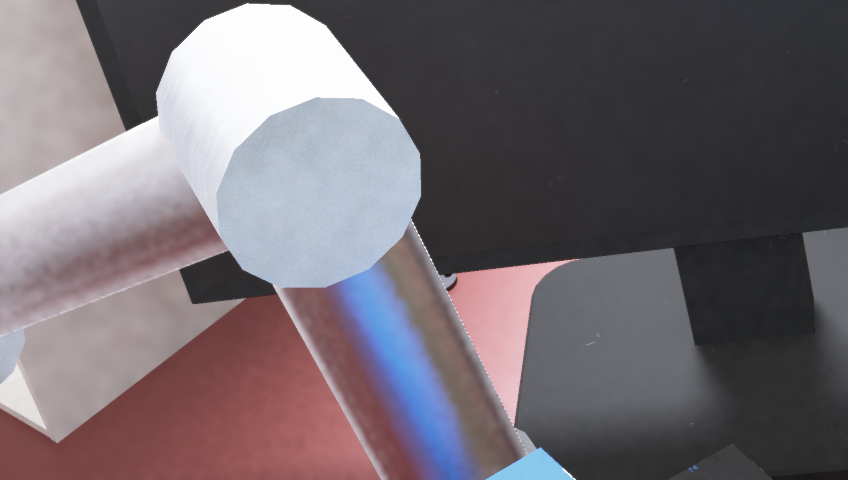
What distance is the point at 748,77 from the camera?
35.85 inches

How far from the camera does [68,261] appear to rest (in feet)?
2.48

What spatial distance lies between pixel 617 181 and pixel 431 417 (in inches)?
10.14

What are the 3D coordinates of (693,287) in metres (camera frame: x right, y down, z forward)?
(0.122, 0.021, 0.993)

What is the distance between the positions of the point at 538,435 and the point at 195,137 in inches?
14.56

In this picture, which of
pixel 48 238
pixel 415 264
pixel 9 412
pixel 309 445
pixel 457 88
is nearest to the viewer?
pixel 415 264

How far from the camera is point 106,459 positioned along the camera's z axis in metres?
1.07

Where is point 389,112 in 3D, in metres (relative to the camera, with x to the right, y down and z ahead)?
(-0.010, -0.038, 0.648)

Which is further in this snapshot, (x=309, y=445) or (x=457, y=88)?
(x=309, y=445)

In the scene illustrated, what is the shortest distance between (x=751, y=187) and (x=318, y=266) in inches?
13.01

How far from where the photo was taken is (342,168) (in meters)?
0.65

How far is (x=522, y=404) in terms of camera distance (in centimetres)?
100.9

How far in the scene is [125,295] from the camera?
1.09 meters

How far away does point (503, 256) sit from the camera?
984 millimetres

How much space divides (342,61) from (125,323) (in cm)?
45.3

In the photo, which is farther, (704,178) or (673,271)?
(673,271)

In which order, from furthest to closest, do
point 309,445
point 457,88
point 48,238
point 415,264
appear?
1. point 309,445
2. point 457,88
3. point 48,238
4. point 415,264

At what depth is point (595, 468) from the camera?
96.3 cm

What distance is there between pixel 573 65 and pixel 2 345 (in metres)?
0.26

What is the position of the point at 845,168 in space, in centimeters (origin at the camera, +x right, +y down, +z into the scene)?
(17.9, -3.0, 93.2)

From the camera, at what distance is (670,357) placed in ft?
3.32

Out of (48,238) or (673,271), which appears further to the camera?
(673,271)

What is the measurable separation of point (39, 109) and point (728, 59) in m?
0.33
